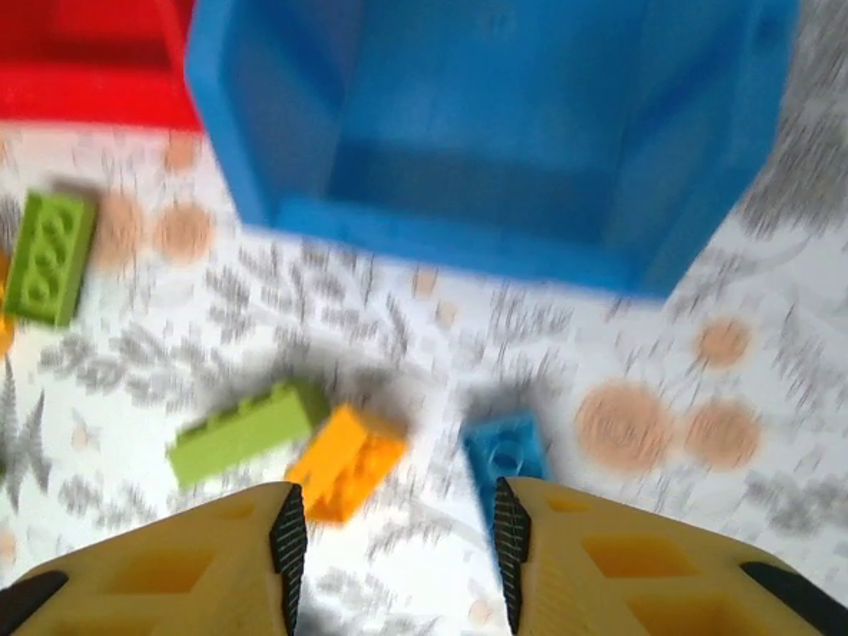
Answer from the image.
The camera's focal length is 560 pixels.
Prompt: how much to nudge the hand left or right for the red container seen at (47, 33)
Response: 7 inches left

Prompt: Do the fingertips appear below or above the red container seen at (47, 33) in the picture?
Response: below

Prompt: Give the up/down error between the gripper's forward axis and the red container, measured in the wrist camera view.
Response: 3 inches up

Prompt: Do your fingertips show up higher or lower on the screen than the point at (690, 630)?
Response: higher

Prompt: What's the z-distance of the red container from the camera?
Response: 11 inches

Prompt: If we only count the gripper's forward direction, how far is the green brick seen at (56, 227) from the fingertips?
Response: 8 inches

